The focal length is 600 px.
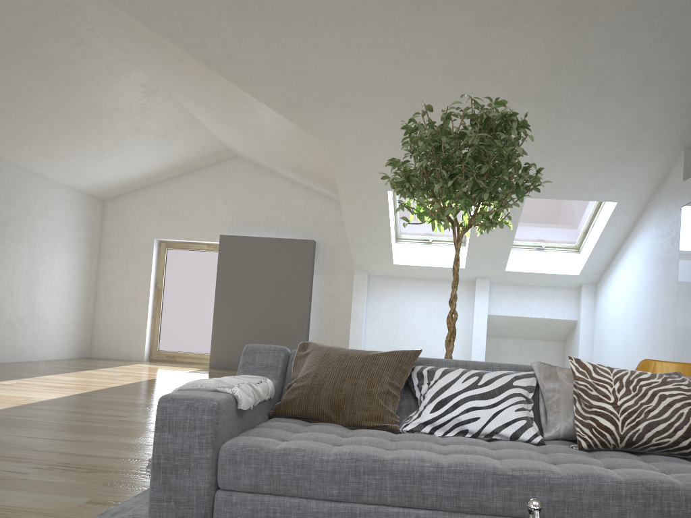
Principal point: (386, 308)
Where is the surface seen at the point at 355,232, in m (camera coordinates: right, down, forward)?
(-0.43, -1.04, 8.14)

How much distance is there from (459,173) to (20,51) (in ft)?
18.2

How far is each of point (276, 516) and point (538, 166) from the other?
5.53m

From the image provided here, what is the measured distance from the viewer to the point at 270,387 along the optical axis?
7.87 feet

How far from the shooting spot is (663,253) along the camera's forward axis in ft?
21.0

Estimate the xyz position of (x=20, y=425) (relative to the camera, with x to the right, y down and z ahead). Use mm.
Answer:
(-2445, 778, 3997)

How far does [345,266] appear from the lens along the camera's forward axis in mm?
10185

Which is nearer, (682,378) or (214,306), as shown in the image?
(682,378)

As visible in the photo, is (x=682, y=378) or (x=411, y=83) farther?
(x=411, y=83)

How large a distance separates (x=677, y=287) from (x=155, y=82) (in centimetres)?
649

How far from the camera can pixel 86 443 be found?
11.7 feet

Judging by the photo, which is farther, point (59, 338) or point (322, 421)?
point (59, 338)

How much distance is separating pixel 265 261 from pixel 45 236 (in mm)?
3295

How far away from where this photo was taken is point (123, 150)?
29.2 ft

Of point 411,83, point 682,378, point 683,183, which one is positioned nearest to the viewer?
point 682,378

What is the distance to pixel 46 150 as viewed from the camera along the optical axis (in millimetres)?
8238

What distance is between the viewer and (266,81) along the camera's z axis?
5.74m

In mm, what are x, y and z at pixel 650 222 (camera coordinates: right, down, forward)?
(3009, -986, 6829)

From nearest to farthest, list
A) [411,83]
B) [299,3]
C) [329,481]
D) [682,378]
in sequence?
[329,481], [682,378], [299,3], [411,83]

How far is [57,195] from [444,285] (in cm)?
616

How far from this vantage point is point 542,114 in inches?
228

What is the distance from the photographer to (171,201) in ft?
34.4

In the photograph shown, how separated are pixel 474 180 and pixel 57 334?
28.9 feet
